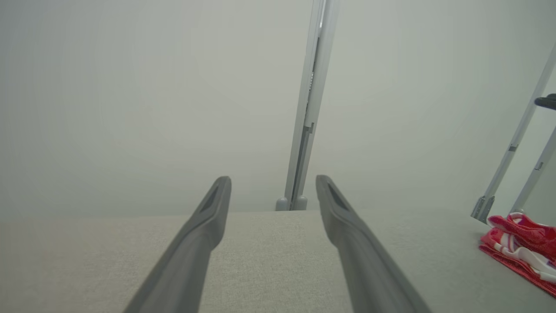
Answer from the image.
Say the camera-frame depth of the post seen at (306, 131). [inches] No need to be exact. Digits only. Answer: 27
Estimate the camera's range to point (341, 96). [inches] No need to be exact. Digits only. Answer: 27
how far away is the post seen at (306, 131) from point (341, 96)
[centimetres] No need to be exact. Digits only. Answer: 16
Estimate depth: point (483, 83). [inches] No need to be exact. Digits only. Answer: 30
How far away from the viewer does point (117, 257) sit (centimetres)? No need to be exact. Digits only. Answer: 27
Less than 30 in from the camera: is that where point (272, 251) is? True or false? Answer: true
